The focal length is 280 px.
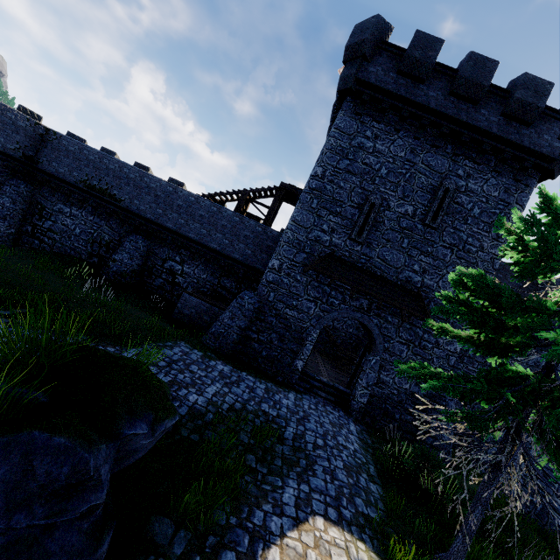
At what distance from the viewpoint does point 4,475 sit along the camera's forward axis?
2.66 meters

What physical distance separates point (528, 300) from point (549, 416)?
2.12m

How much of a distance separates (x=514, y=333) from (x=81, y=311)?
1245 centimetres

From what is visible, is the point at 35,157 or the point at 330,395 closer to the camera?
the point at 330,395

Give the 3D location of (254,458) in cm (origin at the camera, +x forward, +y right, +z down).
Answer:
(693, -64, 440)

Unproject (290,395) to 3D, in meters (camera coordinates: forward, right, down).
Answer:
(11.54, 0.45, 4.74)

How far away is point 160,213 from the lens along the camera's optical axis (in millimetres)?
17078

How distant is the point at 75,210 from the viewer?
1788 centimetres

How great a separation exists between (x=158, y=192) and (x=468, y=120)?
16.7 meters

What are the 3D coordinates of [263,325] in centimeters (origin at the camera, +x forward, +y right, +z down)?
(1328, -77, 218)

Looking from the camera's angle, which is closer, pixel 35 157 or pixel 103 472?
pixel 103 472

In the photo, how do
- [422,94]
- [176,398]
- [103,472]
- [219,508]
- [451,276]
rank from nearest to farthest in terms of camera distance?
1. [103,472]
2. [219,508]
3. [451,276]
4. [176,398]
5. [422,94]

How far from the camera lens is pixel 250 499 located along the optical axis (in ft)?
17.9

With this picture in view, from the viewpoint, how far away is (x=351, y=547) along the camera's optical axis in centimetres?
531

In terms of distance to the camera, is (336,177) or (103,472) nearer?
(103,472)

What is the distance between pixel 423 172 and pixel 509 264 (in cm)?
828

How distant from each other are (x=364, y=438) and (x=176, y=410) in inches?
340

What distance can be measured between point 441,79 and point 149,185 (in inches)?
645

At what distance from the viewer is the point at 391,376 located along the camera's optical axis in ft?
43.1

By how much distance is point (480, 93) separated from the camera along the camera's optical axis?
1238 cm

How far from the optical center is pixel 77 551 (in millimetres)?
2840

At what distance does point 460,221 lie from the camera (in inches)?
518

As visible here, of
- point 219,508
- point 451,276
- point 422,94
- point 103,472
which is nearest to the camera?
point 103,472
